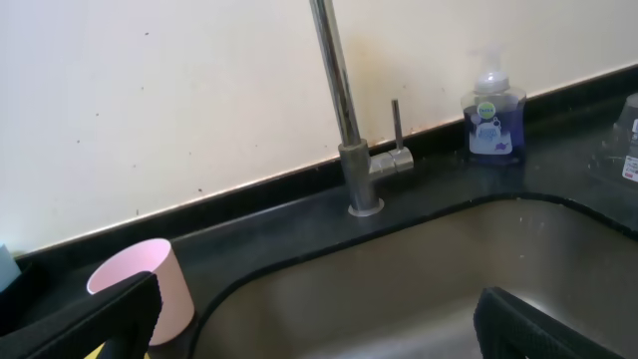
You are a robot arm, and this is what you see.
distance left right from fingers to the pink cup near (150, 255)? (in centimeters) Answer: 17.8 cm left
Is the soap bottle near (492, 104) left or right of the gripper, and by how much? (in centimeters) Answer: 23.0 cm right
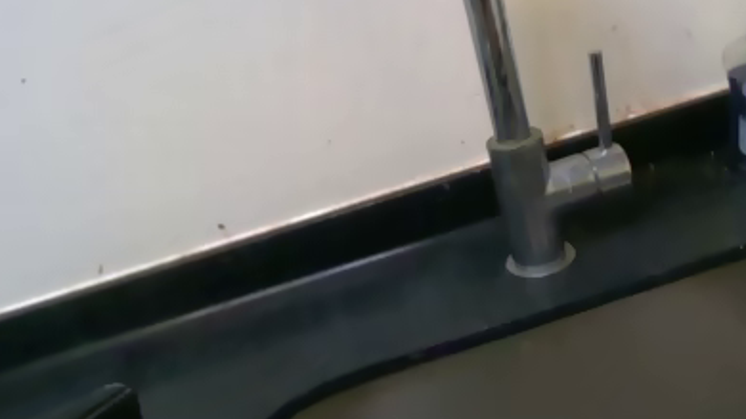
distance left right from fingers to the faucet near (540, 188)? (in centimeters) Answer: 5.4 cm right
